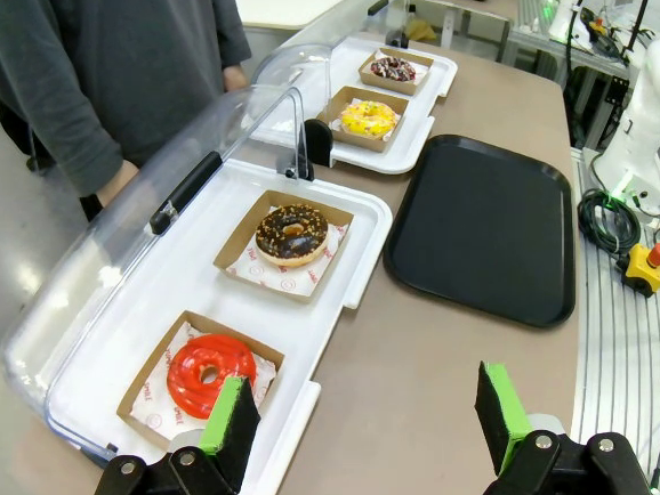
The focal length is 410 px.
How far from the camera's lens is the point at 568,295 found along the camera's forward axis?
1.615 ft

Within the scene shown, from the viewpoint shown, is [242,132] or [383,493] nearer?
[383,493]

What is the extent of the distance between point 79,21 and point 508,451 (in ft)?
2.121

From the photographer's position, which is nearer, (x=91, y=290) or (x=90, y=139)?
(x=91, y=290)

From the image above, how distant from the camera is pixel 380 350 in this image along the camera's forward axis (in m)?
0.451

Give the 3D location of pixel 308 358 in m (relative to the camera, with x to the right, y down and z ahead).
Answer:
(-0.023, 0.119, 0.431)

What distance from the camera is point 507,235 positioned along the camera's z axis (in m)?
0.565

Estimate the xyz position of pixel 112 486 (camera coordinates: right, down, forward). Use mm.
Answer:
(-59, 63, 87)

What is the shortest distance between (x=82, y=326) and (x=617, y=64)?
2.064 m

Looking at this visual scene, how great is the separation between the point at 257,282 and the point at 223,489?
399 mm

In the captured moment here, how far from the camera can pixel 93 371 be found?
1.379 ft

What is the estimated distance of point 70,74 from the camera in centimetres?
44.4

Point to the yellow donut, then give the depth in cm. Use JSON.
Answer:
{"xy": [368, 118], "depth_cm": 68.1}

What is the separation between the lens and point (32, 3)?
35.9 centimetres

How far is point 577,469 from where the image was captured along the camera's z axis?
0.088 meters

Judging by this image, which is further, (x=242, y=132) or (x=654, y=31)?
(x=654, y=31)

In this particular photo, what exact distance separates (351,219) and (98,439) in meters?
0.416

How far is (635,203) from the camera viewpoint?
2.520 ft
